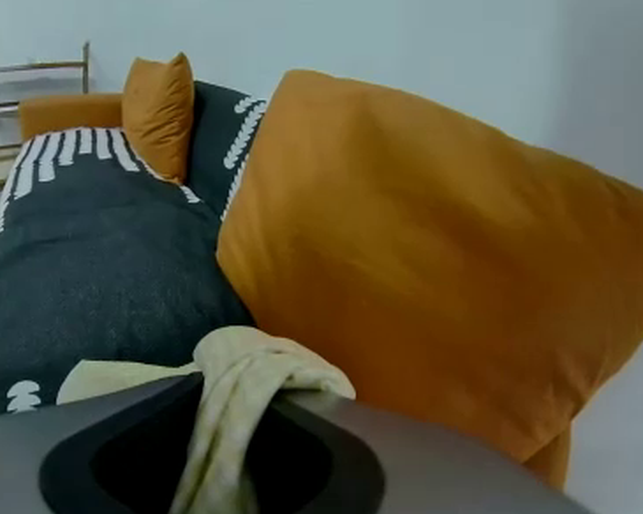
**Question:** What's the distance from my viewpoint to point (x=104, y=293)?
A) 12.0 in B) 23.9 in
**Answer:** A)

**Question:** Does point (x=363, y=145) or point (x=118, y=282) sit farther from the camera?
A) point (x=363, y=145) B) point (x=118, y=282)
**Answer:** B)

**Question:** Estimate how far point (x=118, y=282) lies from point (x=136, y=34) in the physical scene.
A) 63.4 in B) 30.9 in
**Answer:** A)

